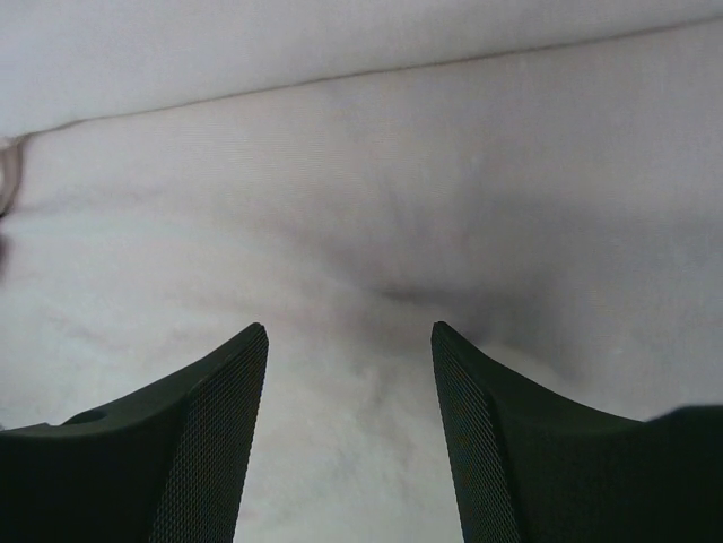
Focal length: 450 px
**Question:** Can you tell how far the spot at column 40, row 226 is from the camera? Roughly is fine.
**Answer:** ~10 in

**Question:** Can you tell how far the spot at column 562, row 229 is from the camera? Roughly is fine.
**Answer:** ~5 in

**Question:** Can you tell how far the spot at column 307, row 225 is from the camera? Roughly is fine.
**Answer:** ~7 in

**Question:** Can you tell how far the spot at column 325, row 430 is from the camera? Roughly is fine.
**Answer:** ~8 in

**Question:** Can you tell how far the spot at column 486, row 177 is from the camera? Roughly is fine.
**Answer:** ~5 in

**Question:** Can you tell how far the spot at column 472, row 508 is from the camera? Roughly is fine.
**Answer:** ~4 in

